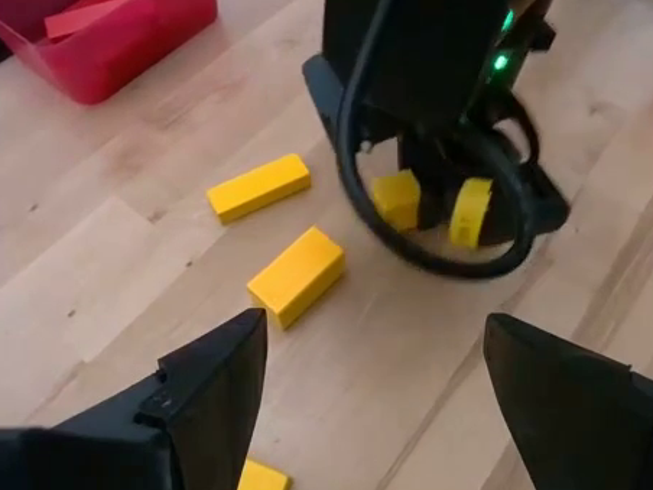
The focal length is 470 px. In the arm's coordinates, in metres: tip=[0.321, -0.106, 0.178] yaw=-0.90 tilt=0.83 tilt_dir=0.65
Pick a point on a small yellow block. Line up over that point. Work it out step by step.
Small yellow block: pixel (265, 483)
Going straight down, the gripper lands at: (343, 436)
Offset right in the image ≈ -0.044 m
Offset up in the image ≈ -0.026 m
Image right, in the arm's axes = (cos(yaw), sin(yaw)) = (cos(-0.90), sin(-0.90)) = (0.622, -0.783)
Image up, in the arm's axes = (-sin(yaw), cos(yaw)) = (0.783, 0.622)
Move = offset right × image right + offset up × image up = -0.044 × (0.622, -0.783) + (-0.026) × (0.783, 0.622) = (-0.048, 0.018) m
Target = tip + move = (0.321, -0.106) + (-0.048, 0.018) = (0.273, -0.088) m
Length of the move = √((-0.048)² + 0.018²) = 0.051 m
Already lined up (within 0.02 m)? 0.051 ≥ 0.02, so no
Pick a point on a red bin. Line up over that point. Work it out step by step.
Red bin: pixel (91, 62)
Going straight down, the gripper lands at: (343, 436)
Offset right in the image ≈ -0.204 m
Offset up in the image ≈ 0.282 m
Image right, in the arm's axes = (cos(yaw), sin(yaw)) = (cos(-0.90), sin(-0.90)) = (0.622, -0.783)
Image up, in the arm's axes = (-sin(yaw), cos(yaw)) = (0.783, 0.622)
Move = offset right × image right + offset up × image up = -0.204 × (0.622, -0.783) + 0.282 × (0.783, 0.622) = (0.094, 0.335) m
Target = tip + move = (0.321, -0.106) + (0.094, 0.335) = (0.415, 0.229) m
Length of the move = √(0.094² + 0.335²) = 0.348 m
Already lined up (within 0.02 m)? 0.348 ≥ 0.02, so no
